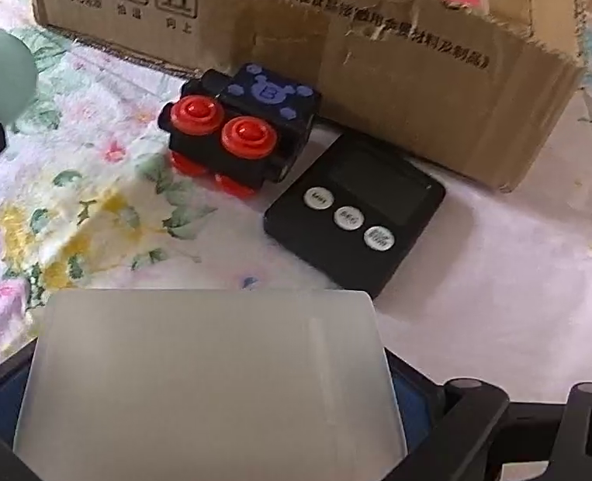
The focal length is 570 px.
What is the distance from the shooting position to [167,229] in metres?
0.21

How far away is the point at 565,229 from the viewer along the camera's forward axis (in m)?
0.25

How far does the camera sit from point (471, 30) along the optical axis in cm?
19.3

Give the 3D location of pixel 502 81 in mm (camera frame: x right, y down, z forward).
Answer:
(79, -58, 203)

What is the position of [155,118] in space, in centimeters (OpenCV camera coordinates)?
(-6.1, -5.3, 24.4)

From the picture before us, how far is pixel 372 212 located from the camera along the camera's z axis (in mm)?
227

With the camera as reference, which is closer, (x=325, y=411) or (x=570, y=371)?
(x=325, y=411)

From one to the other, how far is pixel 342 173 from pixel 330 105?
32mm

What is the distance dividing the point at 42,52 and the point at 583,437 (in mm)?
276

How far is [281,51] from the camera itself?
23.1 centimetres

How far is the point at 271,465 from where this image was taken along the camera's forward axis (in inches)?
3.67

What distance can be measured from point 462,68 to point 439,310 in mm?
91

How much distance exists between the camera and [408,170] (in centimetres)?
24.3

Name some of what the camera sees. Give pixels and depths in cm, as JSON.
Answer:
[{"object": "frosted translucent plastic box", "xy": [209, 383], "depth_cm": 9.8}, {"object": "black digital timer", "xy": [356, 211], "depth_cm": 22.4}]

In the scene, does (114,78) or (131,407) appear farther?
(114,78)

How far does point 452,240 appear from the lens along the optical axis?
237 mm

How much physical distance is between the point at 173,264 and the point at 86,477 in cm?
12.3

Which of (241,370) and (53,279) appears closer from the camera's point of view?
(241,370)
